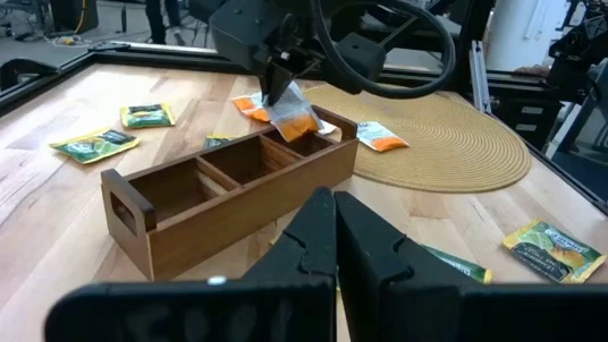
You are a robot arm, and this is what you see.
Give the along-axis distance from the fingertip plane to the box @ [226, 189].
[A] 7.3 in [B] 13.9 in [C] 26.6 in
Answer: A
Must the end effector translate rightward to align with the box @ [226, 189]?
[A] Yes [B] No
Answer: B
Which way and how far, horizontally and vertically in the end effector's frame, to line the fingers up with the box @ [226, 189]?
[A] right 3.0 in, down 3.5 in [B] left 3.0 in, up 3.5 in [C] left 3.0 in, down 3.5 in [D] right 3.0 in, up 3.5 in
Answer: C
